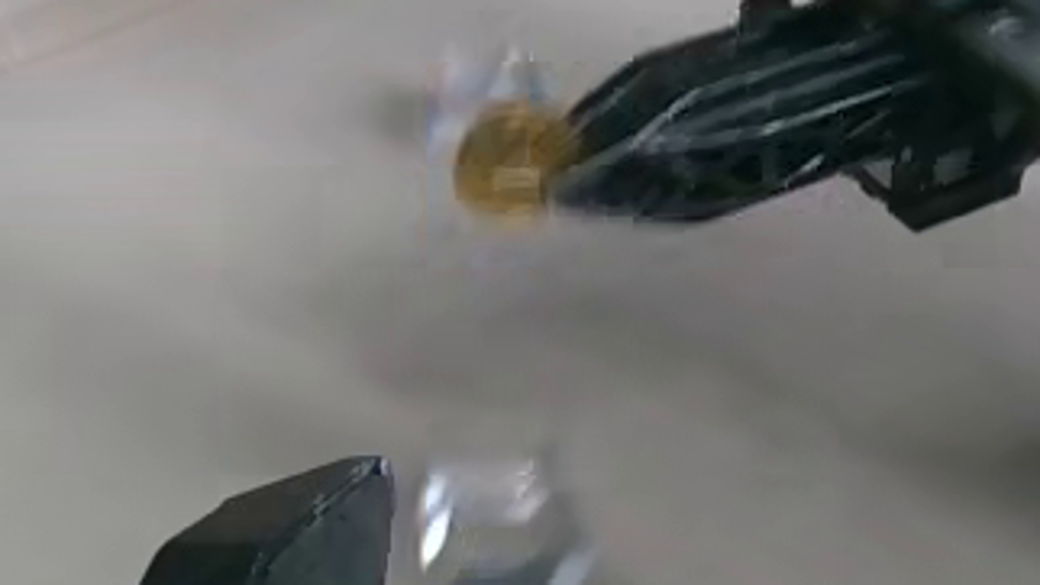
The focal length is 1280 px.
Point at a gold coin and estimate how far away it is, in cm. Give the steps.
Position in the image: (521, 147)
Edges: (518, 105), (518, 214)
Apparent size = 214 − 105 = 109 px
Actual size ≈ 2.2 cm
Distance = focal length × actual size / apparent size = 1280 × 2.2 / 109 = 25.8 cm
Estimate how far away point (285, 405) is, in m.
0.285
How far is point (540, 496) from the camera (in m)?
0.286
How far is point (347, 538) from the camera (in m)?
0.091
